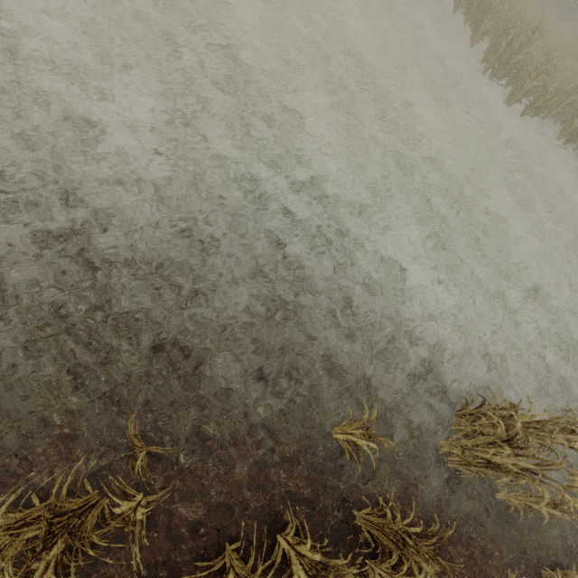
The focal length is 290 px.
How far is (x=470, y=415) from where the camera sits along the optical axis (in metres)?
5.45

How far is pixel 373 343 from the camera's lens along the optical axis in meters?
5.91

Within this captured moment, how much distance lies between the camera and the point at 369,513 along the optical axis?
4.29 metres

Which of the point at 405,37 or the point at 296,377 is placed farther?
the point at 405,37

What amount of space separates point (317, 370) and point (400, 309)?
2592mm

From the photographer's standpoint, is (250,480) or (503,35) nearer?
(250,480)

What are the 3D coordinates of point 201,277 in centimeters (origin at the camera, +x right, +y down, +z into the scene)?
(-160, -21, 531)

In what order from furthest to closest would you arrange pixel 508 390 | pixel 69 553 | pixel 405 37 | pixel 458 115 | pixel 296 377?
1. pixel 405 37
2. pixel 458 115
3. pixel 508 390
4. pixel 296 377
5. pixel 69 553

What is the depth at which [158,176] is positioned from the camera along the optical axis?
593 centimetres

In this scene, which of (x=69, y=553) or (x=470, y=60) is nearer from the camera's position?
(x=69, y=553)

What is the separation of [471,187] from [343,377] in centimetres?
844

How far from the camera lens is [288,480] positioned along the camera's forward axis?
14.4 feet

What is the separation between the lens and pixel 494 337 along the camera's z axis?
713 cm

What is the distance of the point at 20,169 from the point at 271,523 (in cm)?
713

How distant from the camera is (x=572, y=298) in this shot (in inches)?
350

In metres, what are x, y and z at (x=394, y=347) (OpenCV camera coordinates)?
(2.20, 1.22, 6.04)

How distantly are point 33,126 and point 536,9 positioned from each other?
3126cm

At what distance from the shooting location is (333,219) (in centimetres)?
704

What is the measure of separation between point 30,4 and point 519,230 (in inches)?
583

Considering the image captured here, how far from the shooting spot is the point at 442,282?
737 cm

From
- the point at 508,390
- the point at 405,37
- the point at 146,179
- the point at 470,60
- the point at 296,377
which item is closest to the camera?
the point at 296,377

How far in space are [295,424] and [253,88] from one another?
28.6ft

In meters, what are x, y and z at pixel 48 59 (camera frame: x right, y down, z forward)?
(-5.26, -5.03, 6.32)
